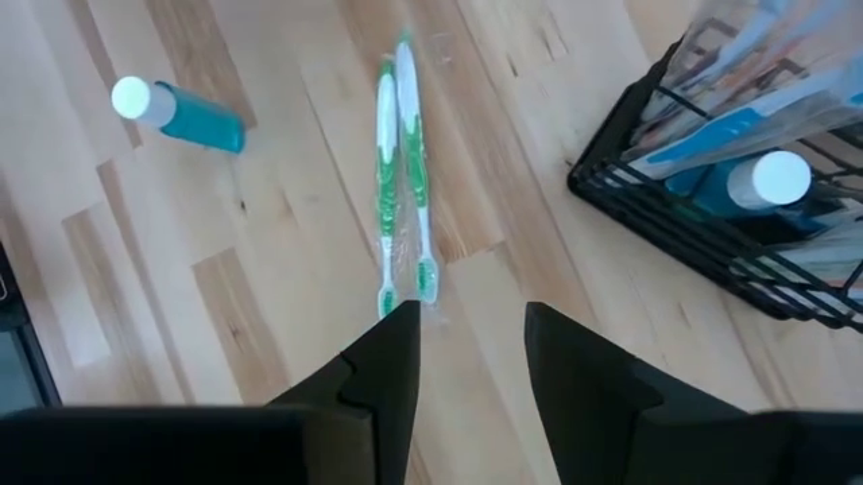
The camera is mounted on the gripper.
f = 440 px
To line up with the green pack located at (402, 175), the gripper must shift left.
The distance from the camera to the green pack located at (402, 175) is 302 mm.
